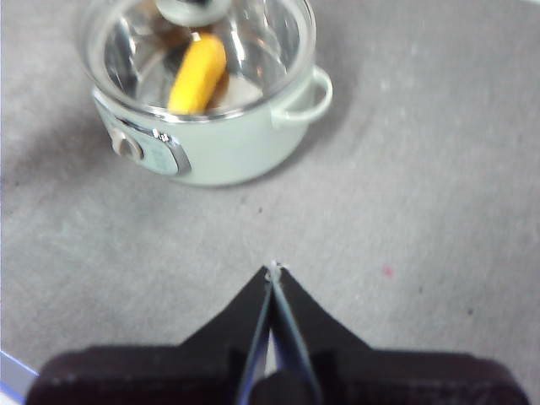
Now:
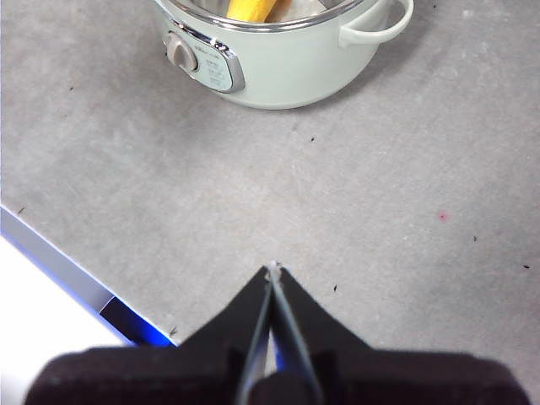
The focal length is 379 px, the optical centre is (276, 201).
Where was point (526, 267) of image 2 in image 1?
[470, 312]
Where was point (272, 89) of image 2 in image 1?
[216, 170]
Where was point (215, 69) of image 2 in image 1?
[160, 157]
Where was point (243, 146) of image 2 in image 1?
[194, 224]
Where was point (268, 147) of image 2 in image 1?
[219, 222]
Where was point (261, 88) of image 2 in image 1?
[205, 170]
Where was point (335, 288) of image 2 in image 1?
hidden
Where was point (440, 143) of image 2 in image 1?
[376, 203]
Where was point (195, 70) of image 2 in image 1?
[141, 159]
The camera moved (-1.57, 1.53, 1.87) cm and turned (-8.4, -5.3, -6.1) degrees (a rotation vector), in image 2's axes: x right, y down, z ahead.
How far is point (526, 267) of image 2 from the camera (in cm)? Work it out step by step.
In image 1: (470, 312)
Lens distortion: small
Without the rotation = (470, 312) rotated by (8.4, 5.3, 6.1) degrees = (498, 280)
Disparity in x = 498 − 526 = -28 px
Pixels from centre = 498 − 276 = 222 px
Depth = (focal length × move right − pixels from centre × move ahead) / disparity = (379 × (-1.57) − 222 × 1.87) / (-28) = (-595.03 − 415.14) / (-28) = -1010.17 / (-28) = 36.1 cm
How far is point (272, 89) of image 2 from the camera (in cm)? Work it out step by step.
In image 1: (216, 170)
Lens distortion: small
Without the rotation = (216, 170) rotated by (8.4, 5.3, 6.1) degrees = (257, 109)
Disparity in y = 109 − 89 = 20 px
Pixels from centre = 109 − 201 = -92 px
Depth = (focal length × move down − pixels from centre × move ahead) / disparity = (379 × 1.53 − (-92) × 1.87) / 20 = (579.87 − (-172.04)) / 20 = 751.91 / 20 = 37.6 cm
